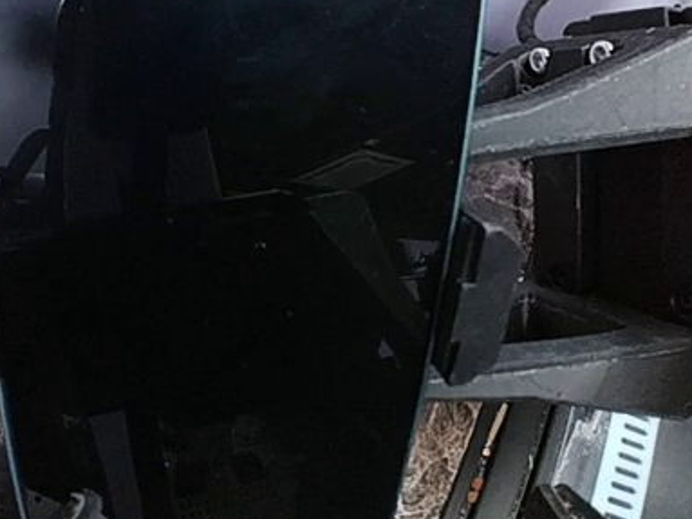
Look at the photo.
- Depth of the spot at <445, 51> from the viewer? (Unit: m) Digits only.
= 0.08
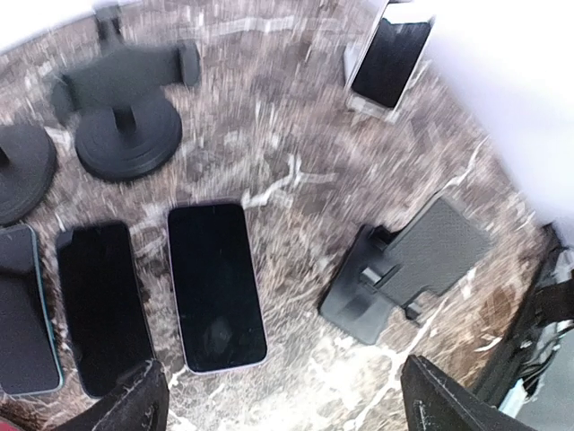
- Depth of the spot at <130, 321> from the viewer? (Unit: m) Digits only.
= 0.22
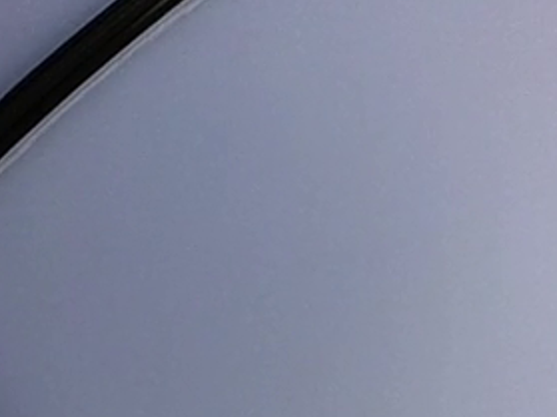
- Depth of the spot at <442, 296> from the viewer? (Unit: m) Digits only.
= 0.41
